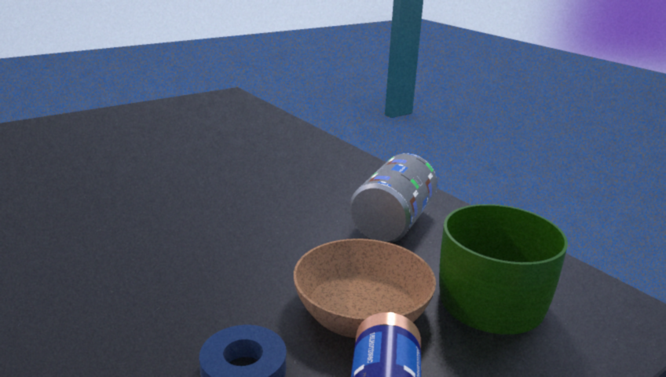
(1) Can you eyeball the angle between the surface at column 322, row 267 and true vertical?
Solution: 29°.
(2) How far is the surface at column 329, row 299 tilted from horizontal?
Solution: 0°.
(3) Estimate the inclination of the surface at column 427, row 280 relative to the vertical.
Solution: 17°.
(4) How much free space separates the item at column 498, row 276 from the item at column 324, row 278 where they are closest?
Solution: 0.8cm.
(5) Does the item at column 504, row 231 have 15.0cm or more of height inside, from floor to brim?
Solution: No.
